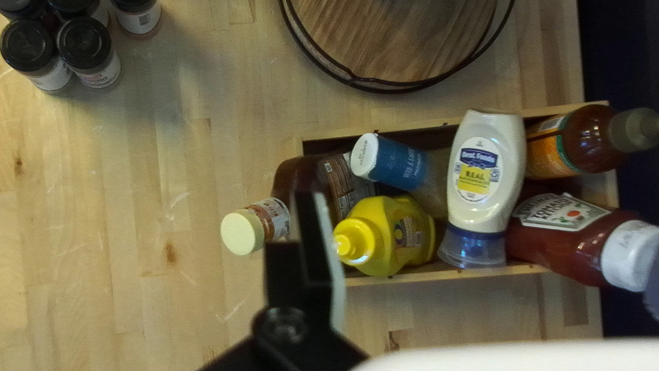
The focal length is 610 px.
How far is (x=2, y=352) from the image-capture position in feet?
1.83

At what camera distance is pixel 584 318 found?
70.3cm

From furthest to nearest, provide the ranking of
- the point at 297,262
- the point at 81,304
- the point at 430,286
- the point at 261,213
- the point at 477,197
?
the point at 430,286
the point at 81,304
the point at 477,197
the point at 261,213
the point at 297,262

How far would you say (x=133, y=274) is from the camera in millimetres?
591

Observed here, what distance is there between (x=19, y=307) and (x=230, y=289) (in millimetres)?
211

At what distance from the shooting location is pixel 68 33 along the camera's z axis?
18.88 inches

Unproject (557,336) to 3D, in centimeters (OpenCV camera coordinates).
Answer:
(24.5, 16.5, 69.5)

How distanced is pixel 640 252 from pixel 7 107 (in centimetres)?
55.8

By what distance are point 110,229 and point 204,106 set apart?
158 millimetres

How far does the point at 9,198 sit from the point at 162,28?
0.752 ft

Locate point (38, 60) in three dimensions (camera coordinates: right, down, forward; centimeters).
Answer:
(-23.8, -10.3, 47.4)

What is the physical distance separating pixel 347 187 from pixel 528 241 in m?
0.16

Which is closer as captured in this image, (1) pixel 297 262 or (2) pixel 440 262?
(1) pixel 297 262

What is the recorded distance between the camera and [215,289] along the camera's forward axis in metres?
0.61

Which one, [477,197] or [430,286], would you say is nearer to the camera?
[477,197]

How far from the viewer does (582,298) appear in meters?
0.70

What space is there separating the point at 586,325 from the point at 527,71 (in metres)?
0.28

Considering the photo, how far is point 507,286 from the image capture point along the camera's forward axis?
2.238ft

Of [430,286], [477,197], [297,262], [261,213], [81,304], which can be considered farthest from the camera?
[430,286]

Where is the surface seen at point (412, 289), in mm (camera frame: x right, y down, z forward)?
(86, 111, 657)

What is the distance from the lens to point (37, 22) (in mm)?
477

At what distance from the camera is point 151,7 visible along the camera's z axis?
1.718 feet

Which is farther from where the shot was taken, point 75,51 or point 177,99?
point 177,99
